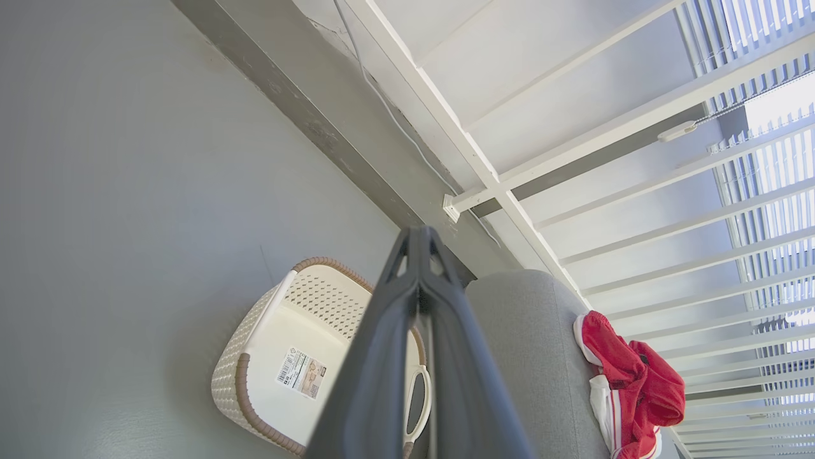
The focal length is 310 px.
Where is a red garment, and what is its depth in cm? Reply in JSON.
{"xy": [638, 402], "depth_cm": 50.6}
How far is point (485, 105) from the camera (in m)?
0.99
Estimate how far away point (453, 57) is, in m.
0.92
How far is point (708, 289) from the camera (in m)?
1.09
